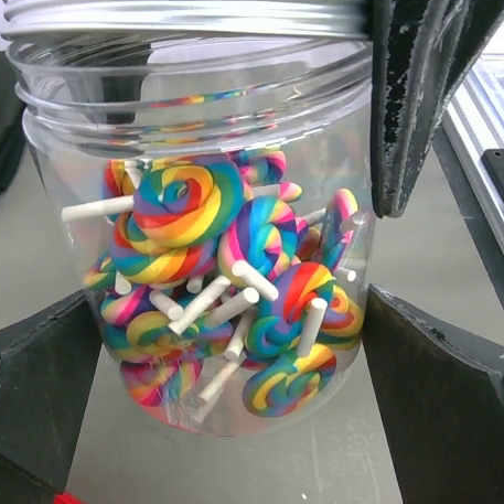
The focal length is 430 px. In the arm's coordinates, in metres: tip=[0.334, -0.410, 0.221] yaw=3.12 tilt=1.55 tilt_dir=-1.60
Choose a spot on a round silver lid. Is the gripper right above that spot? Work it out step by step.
Round silver lid: pixel (257, 4)
Going straight down, the gripper lands at: (233, 443)
Offset right in the image: about 0.005 m
Offset up in the image: about -0.012 m (measured parallel to the ground, though from here the point appears above the landing spot)
Image right, in the arm's axes = (cos(yaw), sin(yaw)) = (cos(3.12), sin(3.12)) = (-1.000, 0.022)
Image up, in the arm's axes = (-sin(yaw), cos(yaw)) = (-0.022, -1.000)
Move = offset right * image right + offset up * image up = 0.005 * (-1.000, 0.022) + (-0.012) * (-0.022, -1.000) = (-0.005, 0.012) m
Target = tip + move = (0.334, -0.410) + (-0.005, 0.012) = (0.329, -0.398) m
Length of the move = sqrt((-0.005)^2 + 0.012^2) = 0.013 m
Lined up (within 0.02 m)? 0.013 < 0.02, so yes
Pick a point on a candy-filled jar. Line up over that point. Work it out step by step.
Candy-filled jar: pixel (203, 161)
Going straight down, the gripper lands at: (233, 443)
Offset right in the image: about -0.004 m
Offset up in the image: about -0.014 m (measured parallel to the ground, though from here the point appears above the landing spot)
Image right, in the arm's axes = (cos(yaw), sin(yaw)) = (cos(3.12), sin(3.12)) = (-1.000, 0.022)
Image up, in the arm's axes = (-sin(yaw), cos(yaw)) = (-0.022, -1.000)
Move = offset right * image right + offset up * image up = -0.004 * (-1.000, 0.022) + (-0.014) * (-0.022, -1.000) = (0.004, 0.014) m
Target = tip + move = (0.334, -0.410) + (0.004, 0.014) = (0.338, -0.396) m
Length of the move = sqrt(0.004^2 + 0.014^2) = 0.015 m
Lined up before moving (within 0.02 m)? 0.015 < 0.02, so yes
